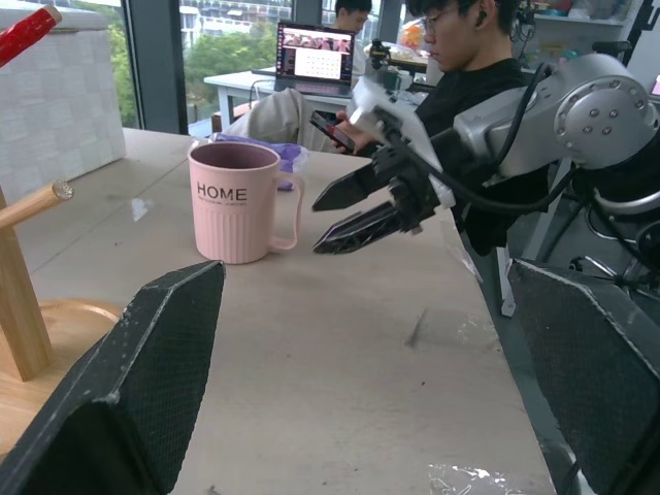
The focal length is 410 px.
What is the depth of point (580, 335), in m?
0.073
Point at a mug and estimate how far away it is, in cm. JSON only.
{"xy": [238, 200], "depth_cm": 35.1}
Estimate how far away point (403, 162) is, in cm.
29.4
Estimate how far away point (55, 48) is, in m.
0.457
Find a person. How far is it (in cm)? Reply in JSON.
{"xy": [469, 71], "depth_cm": 90.4}
